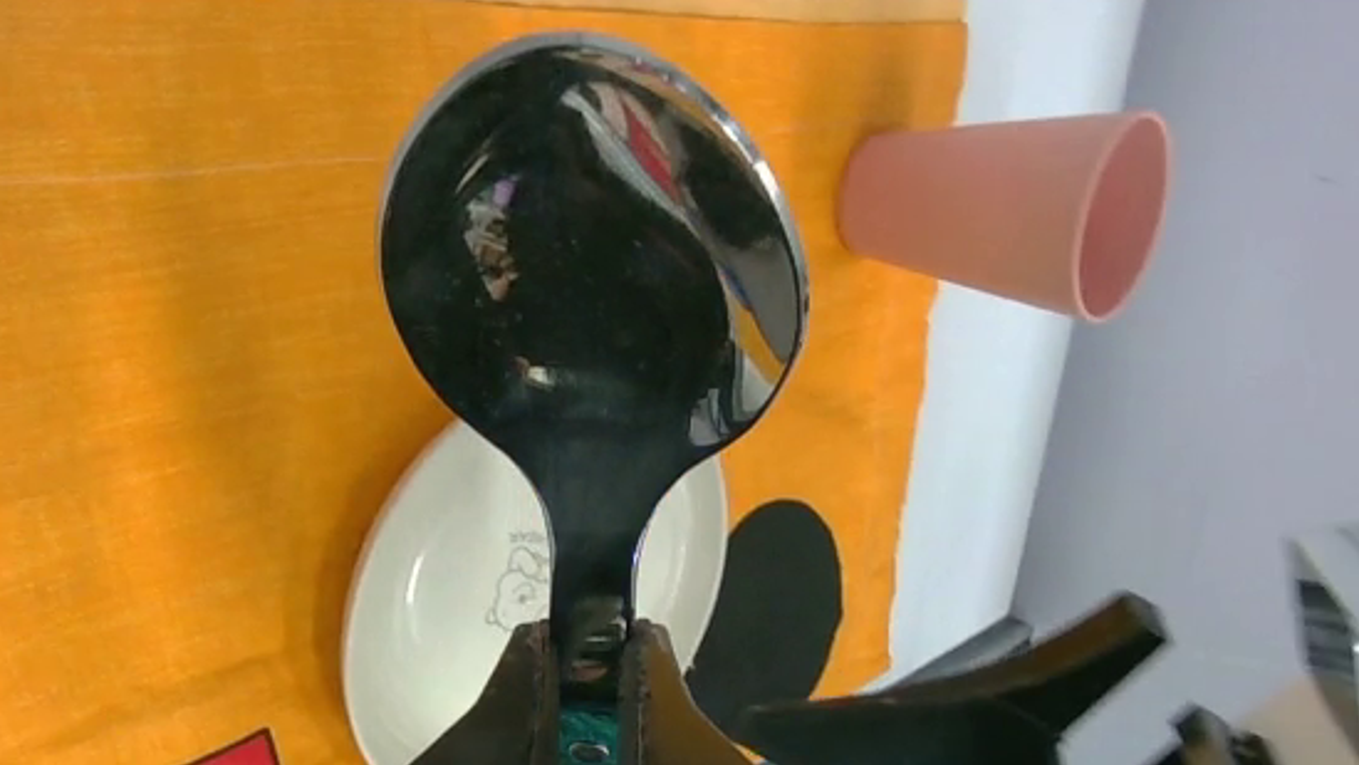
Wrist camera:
If something struck the cup on its right as seen in the photo, would the cup move toward the edge or the middle of the frame?

The middle

Would nudging the camera leftward bring the cup closer to the middle of the view?

No

If you faced the camera, which of your ears, left or right, would be farther from the cloth near (80, 295)?

Left

